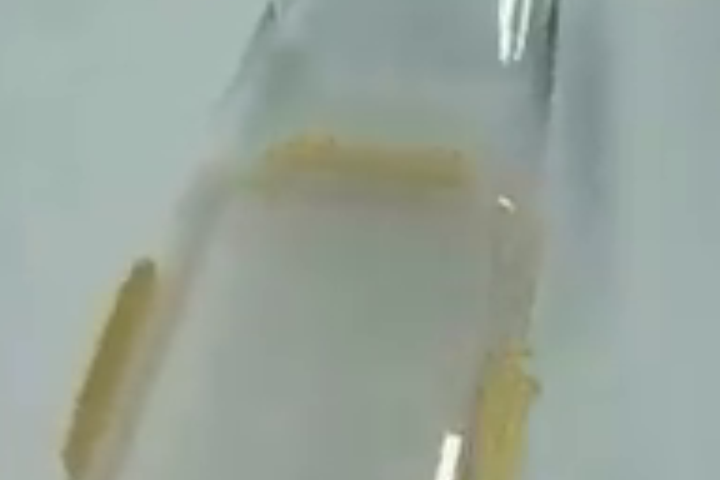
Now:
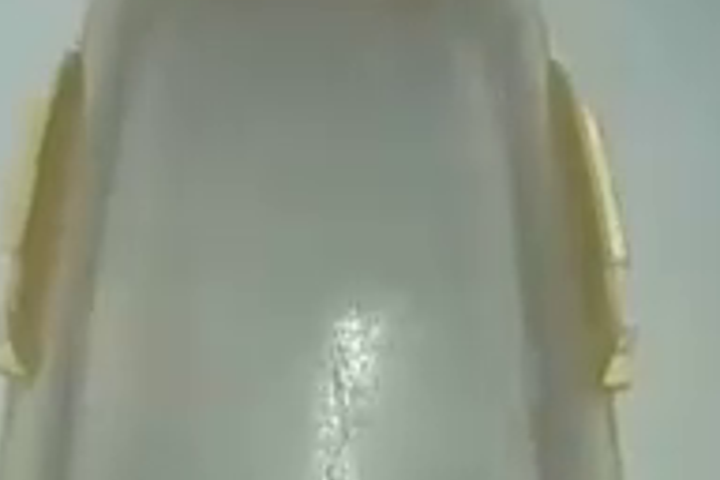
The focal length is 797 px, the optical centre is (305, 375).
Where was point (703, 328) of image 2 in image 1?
out of view
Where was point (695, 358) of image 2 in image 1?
out of view
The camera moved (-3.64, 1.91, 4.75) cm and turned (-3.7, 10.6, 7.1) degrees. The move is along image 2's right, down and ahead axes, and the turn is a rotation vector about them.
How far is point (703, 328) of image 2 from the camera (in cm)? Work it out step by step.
Same point in image 1: out of view, so can't triangulate
Depth ≈ 15.7 cm
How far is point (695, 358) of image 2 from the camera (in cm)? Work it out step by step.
Same point in image 1: out of view, so can't triangulate
Depth ≈ 15.4 cm
